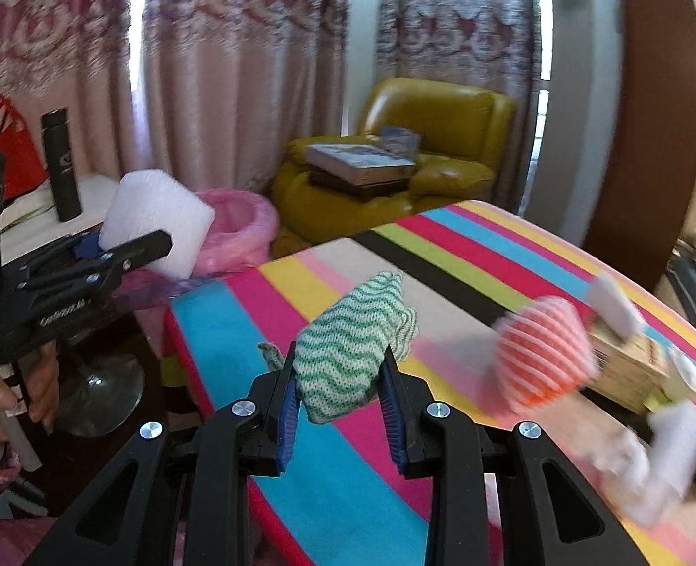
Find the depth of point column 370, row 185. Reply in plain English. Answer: From where the picture was taken, point column 370, row 185 is about 1.126 meters away.
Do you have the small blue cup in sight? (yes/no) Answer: no
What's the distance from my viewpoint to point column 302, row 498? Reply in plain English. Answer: From the lens, point column 302, row 498 is about 0.148 meters away.
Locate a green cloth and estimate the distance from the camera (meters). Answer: column 349, row 346, 0.104 meters
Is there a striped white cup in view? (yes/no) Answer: no
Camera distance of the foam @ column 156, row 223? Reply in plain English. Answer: In this image, the depth of the foam @ column 156, row 223 is roughly 0.169 meters.
